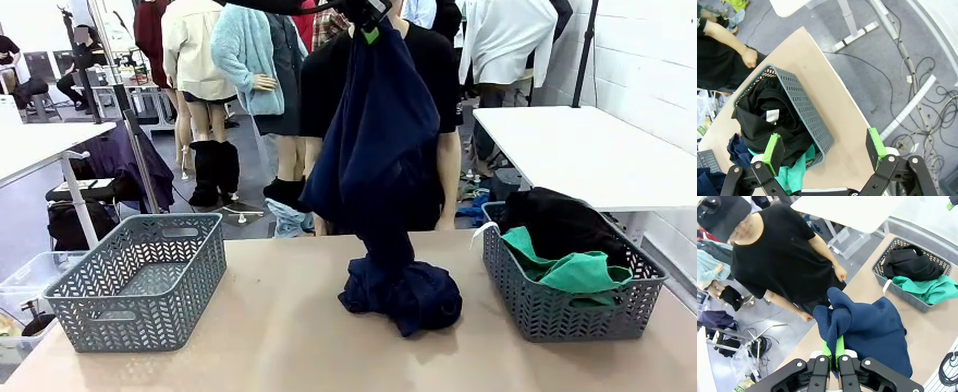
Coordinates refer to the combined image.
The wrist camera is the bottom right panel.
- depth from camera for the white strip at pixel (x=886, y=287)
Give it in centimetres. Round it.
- It's roughly 55 centimetres from the lens.
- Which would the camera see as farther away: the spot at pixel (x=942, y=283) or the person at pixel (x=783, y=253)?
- My answer is the person at pixel (x=783, y=253).
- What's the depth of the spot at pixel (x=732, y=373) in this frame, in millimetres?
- Roughly 2002 millimetres from the viewpoint.
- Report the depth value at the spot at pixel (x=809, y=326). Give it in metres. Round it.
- Its depth is about 1.78 metres.
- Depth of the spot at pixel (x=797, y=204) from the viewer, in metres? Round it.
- Estimated at 1.43 metres.
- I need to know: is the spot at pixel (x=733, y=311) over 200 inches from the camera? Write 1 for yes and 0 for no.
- 0
